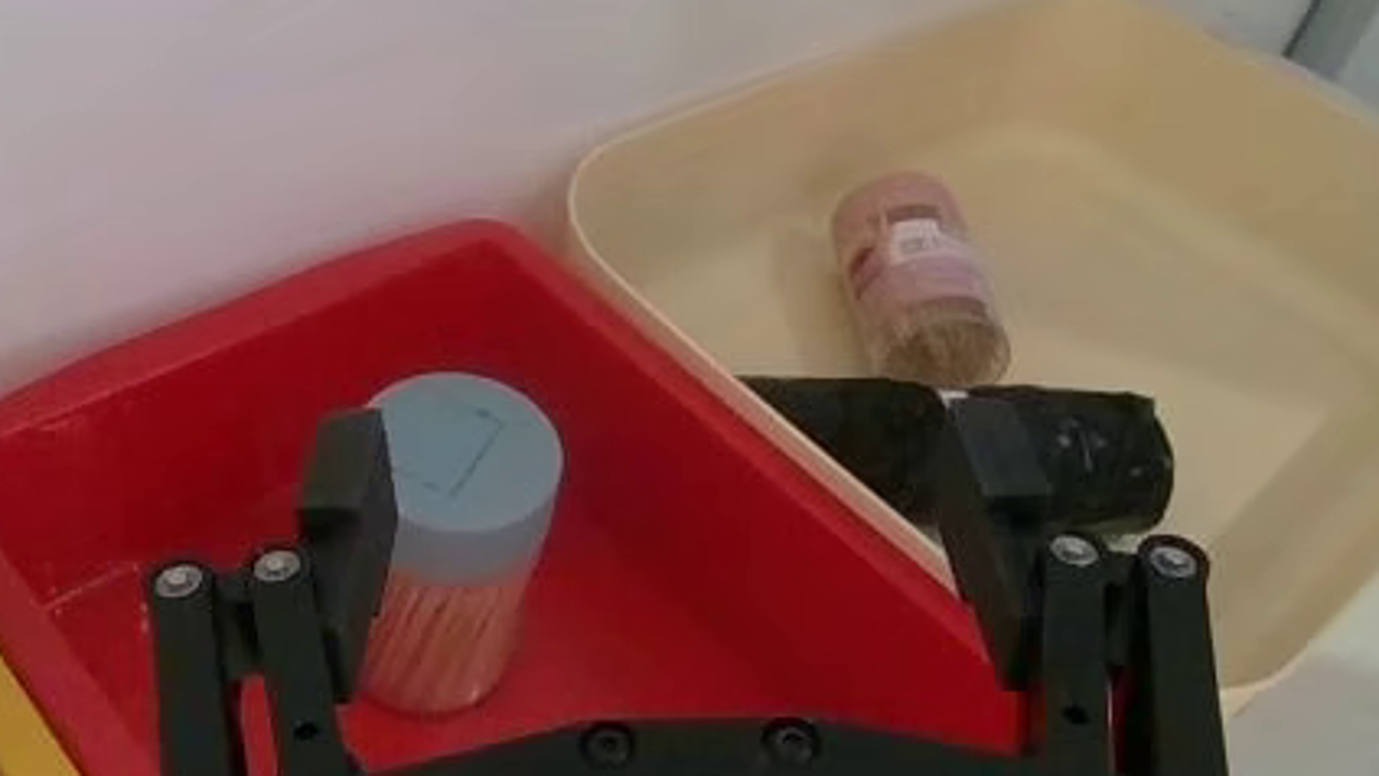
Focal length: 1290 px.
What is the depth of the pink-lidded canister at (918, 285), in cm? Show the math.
True size ≈ 4.9 cm
Edges: (856, 306), (980, 265)
Apparent size = √((980 - 856)² + (306 - 265)²) = 131 px
Depth = focal length · true size / apparent size = 1290 · 4.9 / 131 = 48.3 cm
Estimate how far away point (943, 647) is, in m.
0.315
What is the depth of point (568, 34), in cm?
39.5
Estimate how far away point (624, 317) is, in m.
0.378
